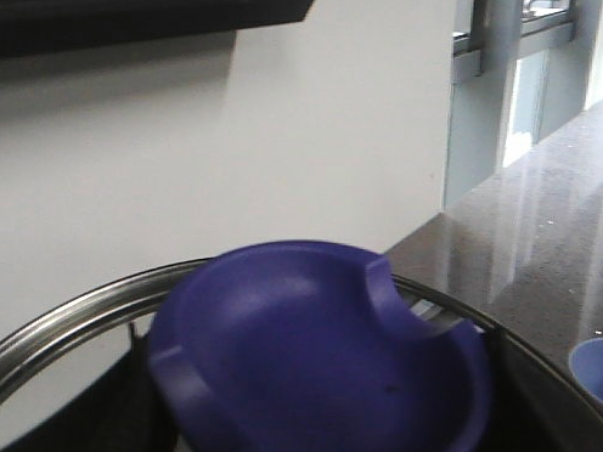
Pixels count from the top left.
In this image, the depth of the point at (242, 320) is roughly 11 cm.
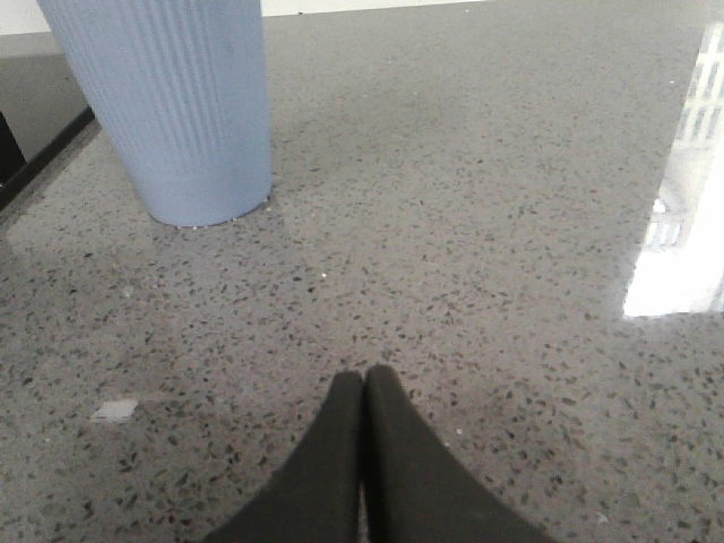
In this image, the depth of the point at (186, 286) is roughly 20 cm.
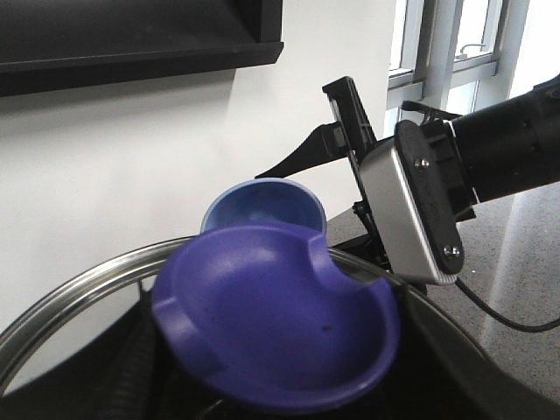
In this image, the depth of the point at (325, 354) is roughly 9 cm.
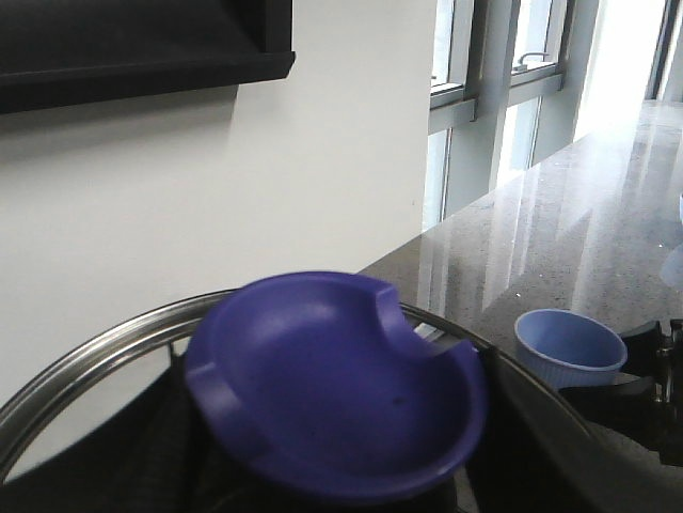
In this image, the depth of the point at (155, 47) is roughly 37 cm.
